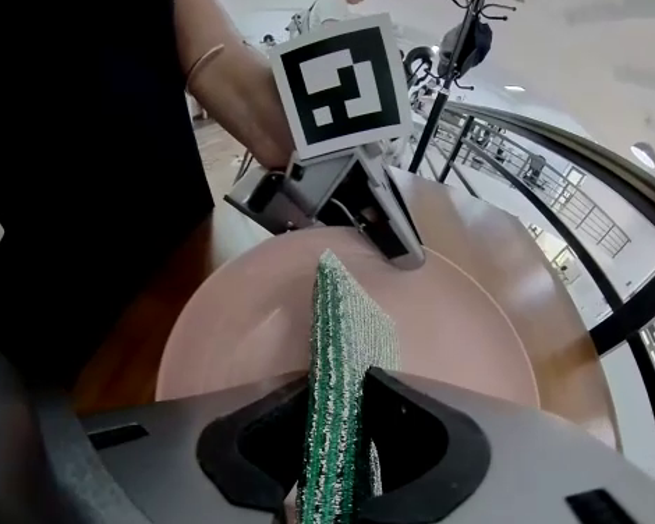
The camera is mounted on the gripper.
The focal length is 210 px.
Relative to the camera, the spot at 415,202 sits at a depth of thirty-five centimetres.
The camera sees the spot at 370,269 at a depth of eighteen centimetres.
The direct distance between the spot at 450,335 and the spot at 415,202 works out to twenty-six centimetres.
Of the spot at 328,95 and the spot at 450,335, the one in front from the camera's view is the spot at 328,95.
